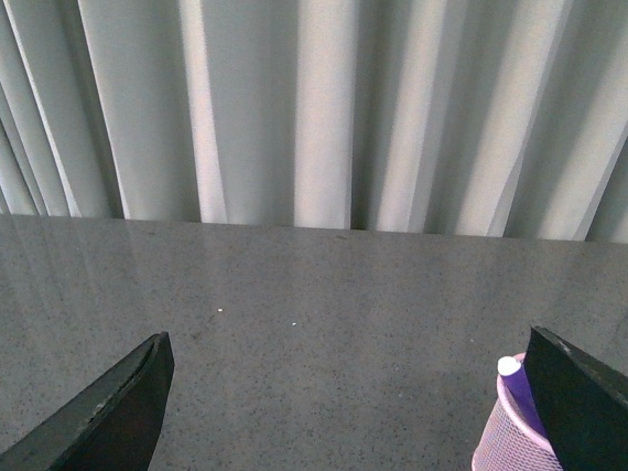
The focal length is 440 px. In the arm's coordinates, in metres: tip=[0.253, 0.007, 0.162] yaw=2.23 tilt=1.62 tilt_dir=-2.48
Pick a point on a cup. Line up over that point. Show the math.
Cup: at (516, 470)
Spot straight below the gripper: below the image
Offset right in the image: about 0.136 m
Offset up in the image: about 0.106 m
Image right, in the arm's axes = (cos(yaw), sin(yaw)) = (cos(2.23), sin(2.23)) = (-0.612, 0.790)
Image up, in the arm's axes = (-sin(yaw), cos(yaw)) = (-0.790, -0.612)
Move = offset right * image right + offset up * image up = 0.136 * (-0.612, 0.790) + 0.106 * (-0.790, -0.612) = (-0.167, 0.043) m
New position = tip + move = (0.253, 0.007) + (-0.167, 0.043) = (0.086, 0.050) m
Distance to move = sqrt((-0.167)^2 + 0.043^2) = 0.172 m
Lined up before the move (within 0.02 m)? 0.172 >= 0.02, so no
